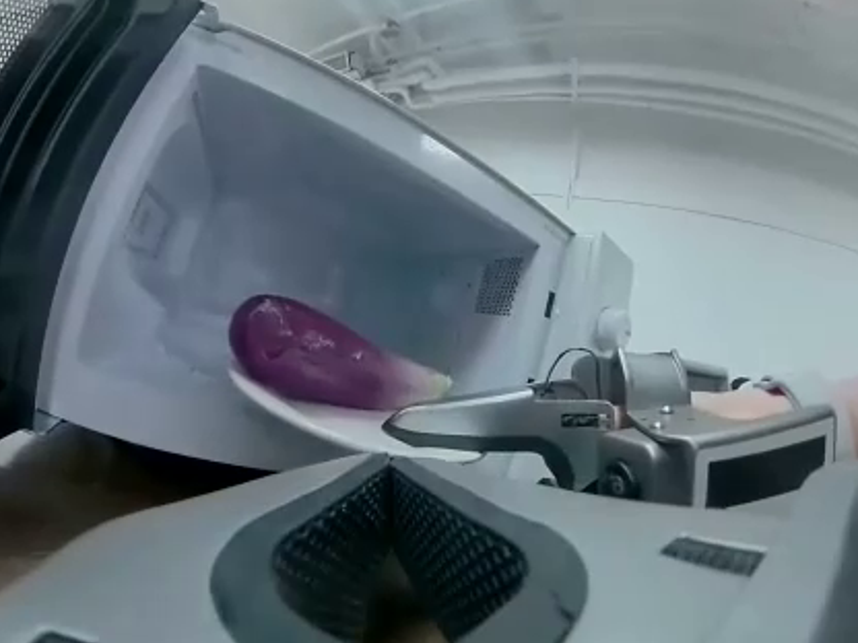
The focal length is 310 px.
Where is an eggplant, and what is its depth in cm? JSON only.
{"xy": [304, 347], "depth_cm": 15.0}
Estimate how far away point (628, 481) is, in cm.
9.2
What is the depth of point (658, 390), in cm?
11.5
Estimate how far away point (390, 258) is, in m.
0.460
